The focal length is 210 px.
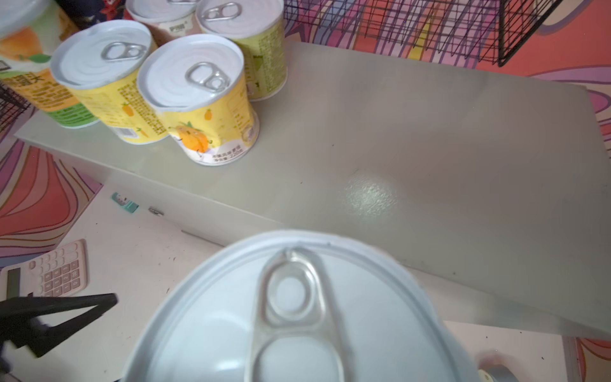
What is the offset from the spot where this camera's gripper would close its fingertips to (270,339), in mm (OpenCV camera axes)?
(-8, 5, -9)

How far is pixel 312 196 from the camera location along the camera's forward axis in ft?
0.57

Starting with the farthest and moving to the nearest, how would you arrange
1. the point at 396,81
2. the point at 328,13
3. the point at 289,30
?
the point at 289,30, the point at 328,13, the point at 396,81

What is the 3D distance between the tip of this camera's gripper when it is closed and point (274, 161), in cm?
12.2

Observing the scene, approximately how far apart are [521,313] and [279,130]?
229 mm

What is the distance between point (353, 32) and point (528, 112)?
12.57 inches

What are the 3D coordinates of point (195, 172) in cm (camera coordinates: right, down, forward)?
(-8.6, -1.5, 19.0)

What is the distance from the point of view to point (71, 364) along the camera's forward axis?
433 mm

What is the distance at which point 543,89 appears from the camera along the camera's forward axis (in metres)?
0.21

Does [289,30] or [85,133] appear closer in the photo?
[85,133]

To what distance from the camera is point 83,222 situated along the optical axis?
0.56 m

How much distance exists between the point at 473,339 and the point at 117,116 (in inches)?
25.18

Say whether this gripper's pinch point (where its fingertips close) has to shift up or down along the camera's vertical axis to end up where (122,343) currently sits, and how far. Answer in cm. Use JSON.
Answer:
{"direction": "down", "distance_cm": 24.7}

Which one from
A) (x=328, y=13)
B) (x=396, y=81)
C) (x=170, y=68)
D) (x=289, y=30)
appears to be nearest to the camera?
(x=170, y=68)

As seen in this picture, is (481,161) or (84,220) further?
(84,220)

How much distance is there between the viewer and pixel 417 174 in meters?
0.18

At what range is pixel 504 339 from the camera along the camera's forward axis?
1.348 feet

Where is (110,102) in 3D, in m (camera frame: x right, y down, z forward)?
(-0.139, -0.063, 0.163)

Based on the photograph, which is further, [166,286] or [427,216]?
[166,286]

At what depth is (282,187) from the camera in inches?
7.01

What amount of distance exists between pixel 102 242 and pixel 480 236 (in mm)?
728

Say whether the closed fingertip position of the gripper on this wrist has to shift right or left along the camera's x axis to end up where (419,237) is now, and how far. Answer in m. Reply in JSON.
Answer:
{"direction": "right", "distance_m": 0.093}

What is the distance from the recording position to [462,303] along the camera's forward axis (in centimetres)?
19.2

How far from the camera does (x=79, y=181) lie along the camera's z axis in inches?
23.92

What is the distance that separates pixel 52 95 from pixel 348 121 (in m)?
0.27

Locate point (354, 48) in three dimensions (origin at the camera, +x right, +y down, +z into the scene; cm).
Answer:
(12.4, -26.7, 43.1)

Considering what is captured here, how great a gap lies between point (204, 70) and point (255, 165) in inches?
3.00
